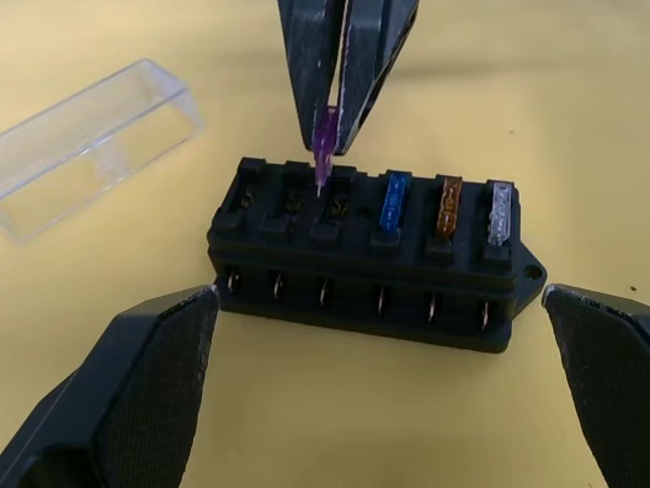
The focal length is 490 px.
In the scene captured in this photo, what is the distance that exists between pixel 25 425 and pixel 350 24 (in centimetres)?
9.9

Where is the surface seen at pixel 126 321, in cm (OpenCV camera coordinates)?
(-3.1, 1.2, 7.4)

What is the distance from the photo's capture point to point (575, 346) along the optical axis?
0.295 feet

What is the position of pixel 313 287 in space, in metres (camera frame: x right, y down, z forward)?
(-0.004, 0.014, 0.154)

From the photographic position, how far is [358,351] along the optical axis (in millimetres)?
152

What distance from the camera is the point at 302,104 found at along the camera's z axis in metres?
0.125

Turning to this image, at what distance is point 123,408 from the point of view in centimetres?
6.1

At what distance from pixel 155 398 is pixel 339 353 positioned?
0.288ft

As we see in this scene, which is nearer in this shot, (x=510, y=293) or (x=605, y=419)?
(x=605, y=419)

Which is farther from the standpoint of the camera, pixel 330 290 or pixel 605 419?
pixel 330 290

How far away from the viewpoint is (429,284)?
0.141m

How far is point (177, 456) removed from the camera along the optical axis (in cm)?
7.7

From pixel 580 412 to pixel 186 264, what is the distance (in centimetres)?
13.3

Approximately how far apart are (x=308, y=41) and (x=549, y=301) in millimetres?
80

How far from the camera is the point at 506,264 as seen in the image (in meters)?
0.133

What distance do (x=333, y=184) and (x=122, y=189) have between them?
90 mm

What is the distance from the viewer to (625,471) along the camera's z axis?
0.237 ft

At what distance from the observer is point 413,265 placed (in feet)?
0.453

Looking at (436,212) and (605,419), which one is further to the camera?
(436,212)

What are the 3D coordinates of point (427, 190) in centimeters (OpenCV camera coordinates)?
(3.3, -1.7, 15.4)
